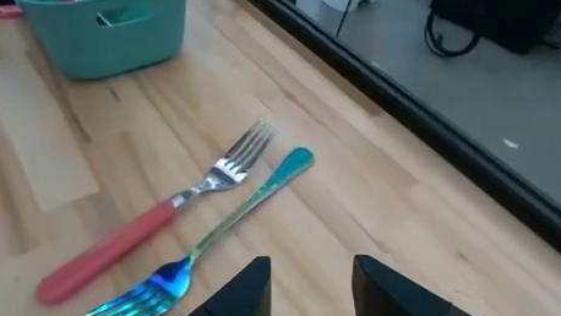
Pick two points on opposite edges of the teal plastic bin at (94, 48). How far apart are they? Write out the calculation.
True size ≈ 12.4 cm
Edges: (33, 28), (183, 28)
Apparent size = 183 − 33 = 150 px
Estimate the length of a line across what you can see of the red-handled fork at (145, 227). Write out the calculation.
True size ≈ 20.4 cm
Edges: (45, 302), (271, 136)
Apparent size = √((271 − 45)² + (302 − 136)²) = 280 px
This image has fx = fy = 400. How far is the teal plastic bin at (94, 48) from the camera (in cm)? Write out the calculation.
Distance from the camera = focal length × true size ÷ apparent size = 400 × 12.4 ÷ 150 = 33.1 cm
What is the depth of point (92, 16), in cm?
31.4
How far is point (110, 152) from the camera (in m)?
0.32
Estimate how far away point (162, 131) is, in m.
0.33
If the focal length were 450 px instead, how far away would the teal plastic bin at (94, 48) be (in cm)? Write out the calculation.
Distance from the camera = focal length × true size ÷ apparent size = 450 × 12.4 ÷ 150 = 37.2 cm
